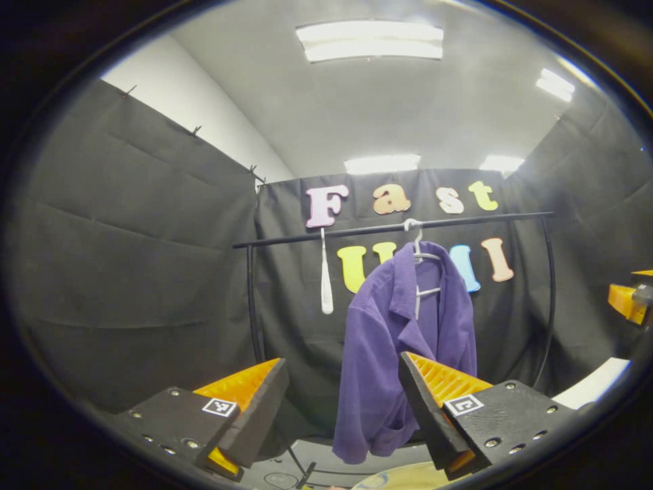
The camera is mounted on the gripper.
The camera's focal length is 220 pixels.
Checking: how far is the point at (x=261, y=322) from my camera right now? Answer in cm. That's 111.7 centimeters.
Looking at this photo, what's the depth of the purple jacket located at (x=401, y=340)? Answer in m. Looks like 0.364 meters.
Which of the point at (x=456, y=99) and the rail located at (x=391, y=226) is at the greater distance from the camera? My answer is the point at (x=456, y=99).
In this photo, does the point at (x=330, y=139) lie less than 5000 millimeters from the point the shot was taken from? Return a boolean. True
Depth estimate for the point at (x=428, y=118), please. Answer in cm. Its depth is about 189.9 centimeters.
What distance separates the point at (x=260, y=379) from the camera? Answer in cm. The camera is 10.5 centimeters from the point at (x=260, y=379).
